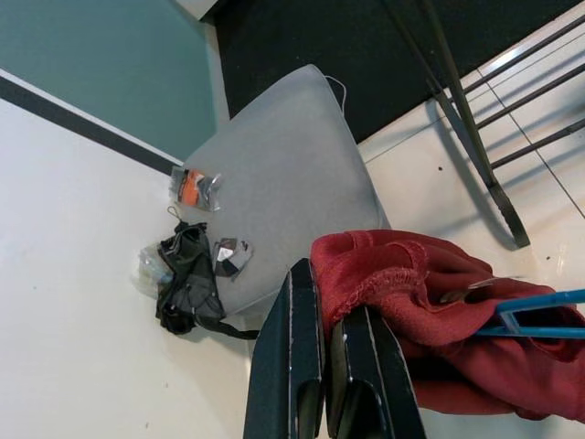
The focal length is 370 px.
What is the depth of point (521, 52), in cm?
102.0
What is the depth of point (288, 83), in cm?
99.8
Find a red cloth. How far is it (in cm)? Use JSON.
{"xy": [395, 272], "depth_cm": 8.5}
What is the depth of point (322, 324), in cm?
7.5
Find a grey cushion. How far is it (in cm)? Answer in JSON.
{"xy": [297, 185], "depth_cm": 85.8}
